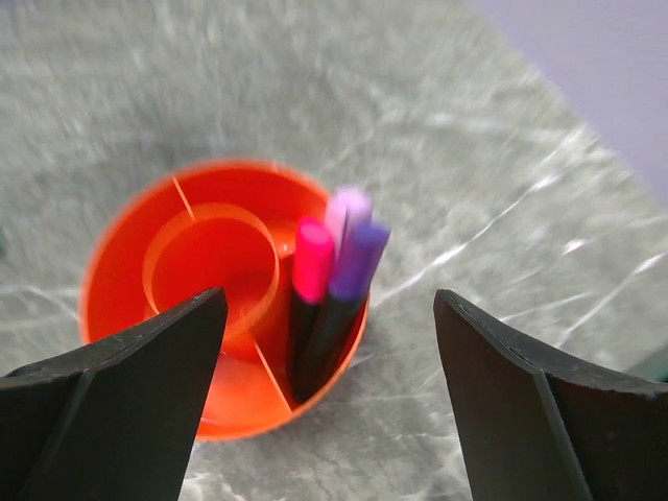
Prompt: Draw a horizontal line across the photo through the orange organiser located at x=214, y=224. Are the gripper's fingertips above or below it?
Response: below

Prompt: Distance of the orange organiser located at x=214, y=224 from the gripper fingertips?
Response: 0.090 m

